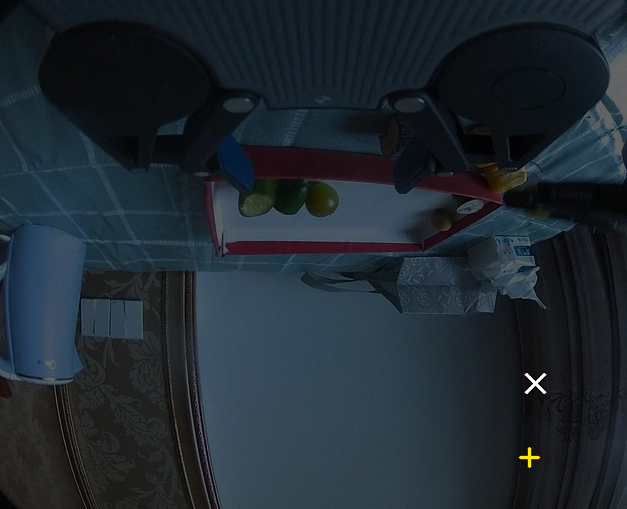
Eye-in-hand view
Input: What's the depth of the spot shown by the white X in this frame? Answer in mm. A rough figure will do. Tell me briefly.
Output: Looks like 953 millimeters.
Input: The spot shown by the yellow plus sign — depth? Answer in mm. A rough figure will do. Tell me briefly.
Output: About 852 millimeters.
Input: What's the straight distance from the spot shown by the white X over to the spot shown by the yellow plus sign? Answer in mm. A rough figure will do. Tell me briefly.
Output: Roughly 380 millimeters.
